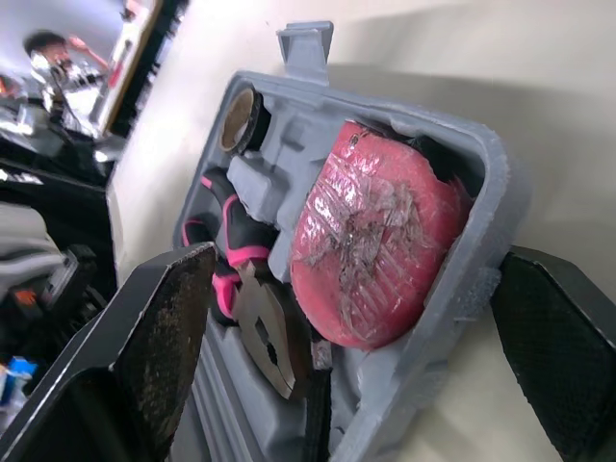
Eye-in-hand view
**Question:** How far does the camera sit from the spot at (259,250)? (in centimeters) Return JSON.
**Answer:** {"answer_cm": 15.5}

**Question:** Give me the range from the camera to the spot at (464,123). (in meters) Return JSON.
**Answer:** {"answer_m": 0.083}

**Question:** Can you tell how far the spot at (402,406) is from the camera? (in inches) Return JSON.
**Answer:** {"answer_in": 3.4}

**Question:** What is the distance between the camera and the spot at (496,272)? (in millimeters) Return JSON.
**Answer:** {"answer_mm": 80}

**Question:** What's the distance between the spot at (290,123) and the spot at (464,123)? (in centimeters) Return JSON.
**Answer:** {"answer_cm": 10.7}

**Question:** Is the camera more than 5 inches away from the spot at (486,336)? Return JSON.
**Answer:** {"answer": false}

